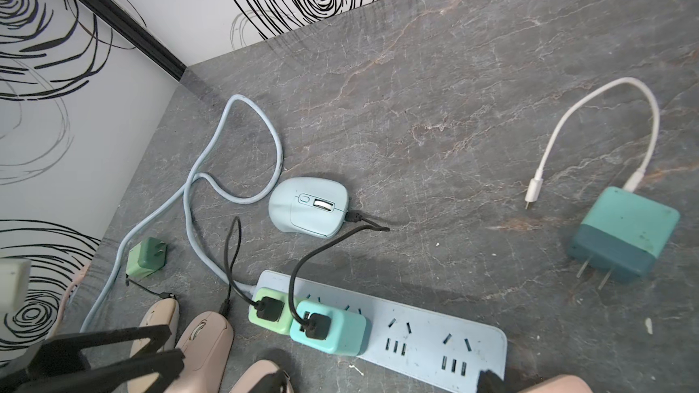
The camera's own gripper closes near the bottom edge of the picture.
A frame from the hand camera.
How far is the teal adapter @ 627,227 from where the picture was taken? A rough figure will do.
Roughly 17cm
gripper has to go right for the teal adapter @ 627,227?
Yes
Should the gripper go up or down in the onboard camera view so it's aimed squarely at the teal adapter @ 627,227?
Up
